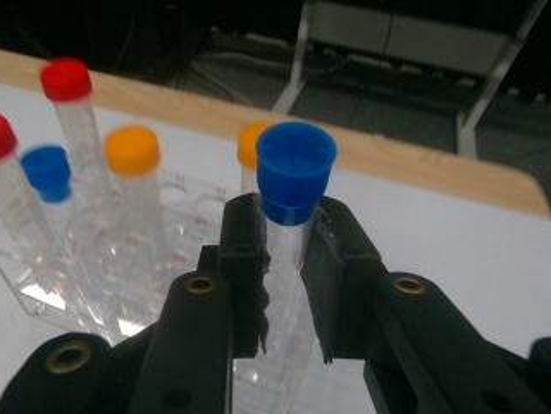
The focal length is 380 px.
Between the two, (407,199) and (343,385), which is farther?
(407,199)

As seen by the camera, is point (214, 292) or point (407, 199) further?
point (407, 199)

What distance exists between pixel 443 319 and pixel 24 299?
0.773ft

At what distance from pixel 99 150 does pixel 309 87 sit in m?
1.69

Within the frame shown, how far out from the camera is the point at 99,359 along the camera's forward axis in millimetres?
55

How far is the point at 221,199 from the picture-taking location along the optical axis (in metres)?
0.20

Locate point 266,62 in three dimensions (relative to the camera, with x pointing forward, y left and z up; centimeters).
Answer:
(190.7, 5.1, 73.4)

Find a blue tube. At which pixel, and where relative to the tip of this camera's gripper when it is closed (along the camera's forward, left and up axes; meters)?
(293, 185), offset (-0.048, -0.003, 0.010)

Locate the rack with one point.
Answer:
(43, 285)

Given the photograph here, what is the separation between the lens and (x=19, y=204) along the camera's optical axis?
14.9 cm

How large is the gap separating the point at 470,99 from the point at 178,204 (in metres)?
2.00

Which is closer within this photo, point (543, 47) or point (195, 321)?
point (195, 321)

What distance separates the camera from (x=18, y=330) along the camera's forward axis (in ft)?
0.65

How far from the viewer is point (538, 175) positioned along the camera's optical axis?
147.2cm

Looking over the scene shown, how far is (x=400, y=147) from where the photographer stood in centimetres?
41.5

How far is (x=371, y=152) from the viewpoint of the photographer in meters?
0.40

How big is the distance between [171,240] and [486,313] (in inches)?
8.21

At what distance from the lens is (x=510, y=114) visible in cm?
180.1

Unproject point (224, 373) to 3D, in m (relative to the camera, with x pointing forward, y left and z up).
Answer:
(0.050, 0.007, -0.023)
